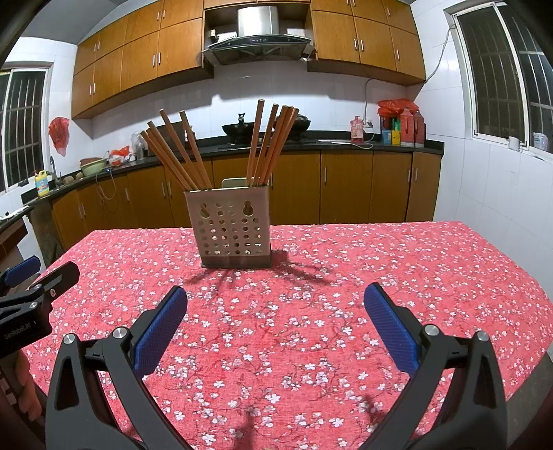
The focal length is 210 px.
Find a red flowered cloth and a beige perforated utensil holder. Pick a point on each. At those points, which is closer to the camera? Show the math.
Red flowered cloth: at (277, 357), depth ≈ 19.9 cm
Beige perforated utensil holder: at (229, 219), depth ≈ 32.3 cm
Compare the depths: 19.9 < 32.3
Closer to the camera: red flowered cloth
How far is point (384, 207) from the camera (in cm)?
155.4
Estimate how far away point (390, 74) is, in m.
1.387
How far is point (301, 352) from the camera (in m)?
0.204
